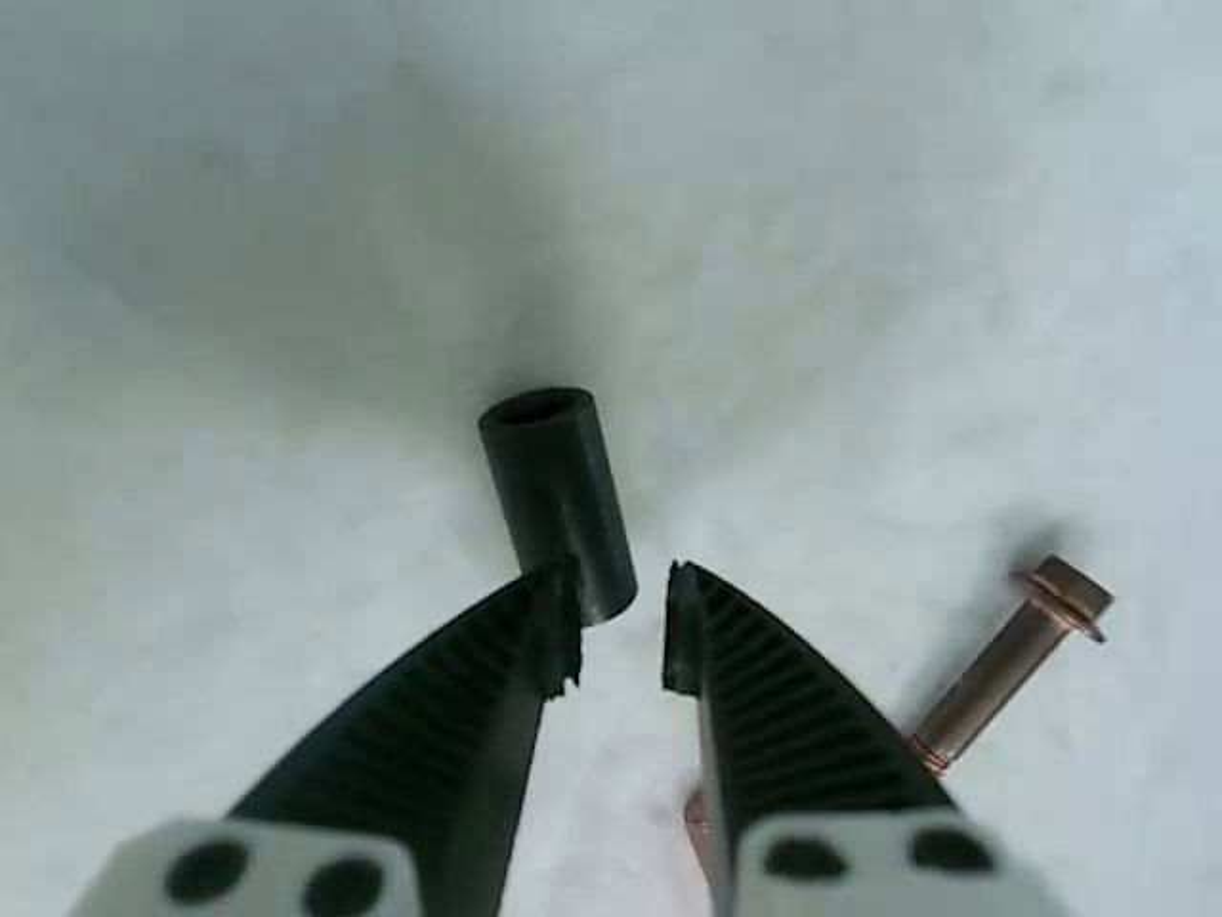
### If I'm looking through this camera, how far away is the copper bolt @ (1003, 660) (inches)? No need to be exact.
7 inches

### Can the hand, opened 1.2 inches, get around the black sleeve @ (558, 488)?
Yep

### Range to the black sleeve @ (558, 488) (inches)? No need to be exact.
5 inches

